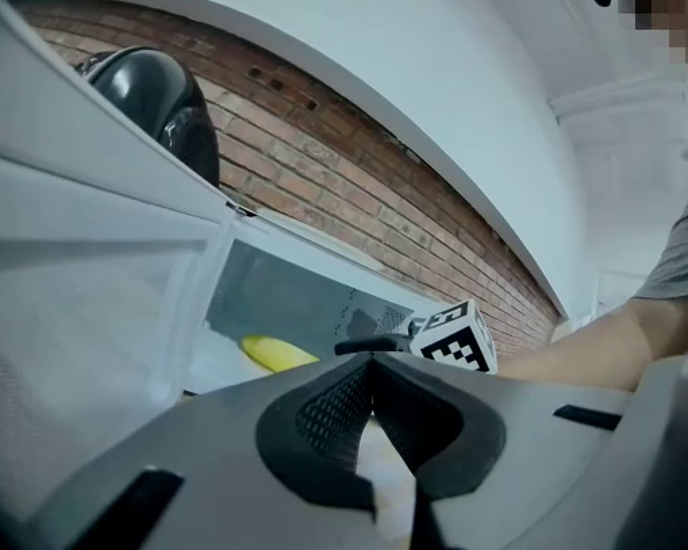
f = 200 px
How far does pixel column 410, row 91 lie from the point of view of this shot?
40.6 centimetres
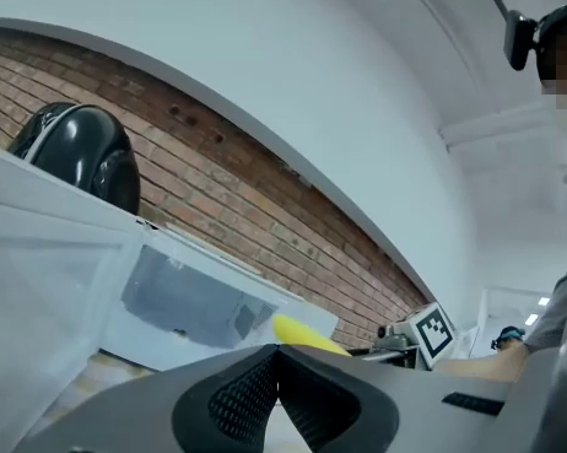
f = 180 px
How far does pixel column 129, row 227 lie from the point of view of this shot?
18.7 centimetres
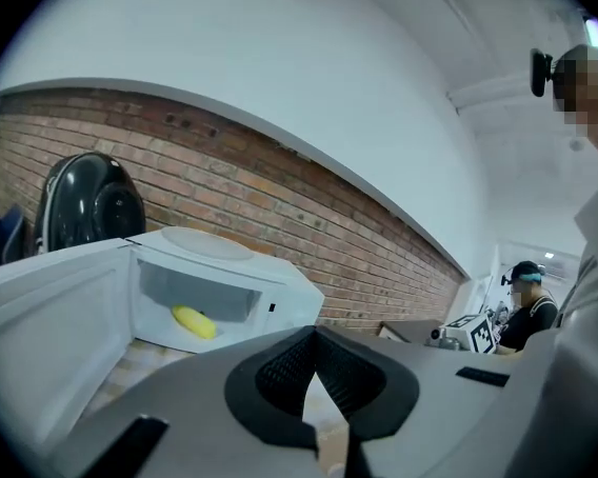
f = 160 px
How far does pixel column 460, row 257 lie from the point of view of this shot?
107.7 centimetres
